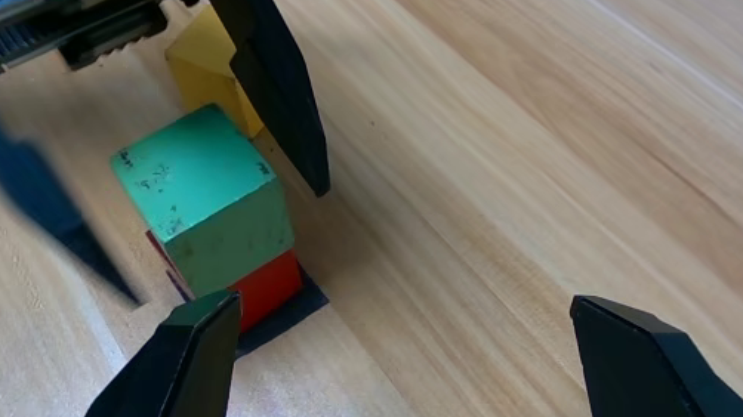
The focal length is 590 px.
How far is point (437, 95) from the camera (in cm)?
30.4
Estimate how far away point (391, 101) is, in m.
0.303
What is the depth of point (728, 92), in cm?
29.5
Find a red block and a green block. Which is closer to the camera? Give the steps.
Red block: pixel (265, 290), depth ≈ 23.1 cm
Green block: pixel (204, 197), depth ≈ 18.4 cm
Comparison: 18.4 < 23.1
Closer to the camera: green block
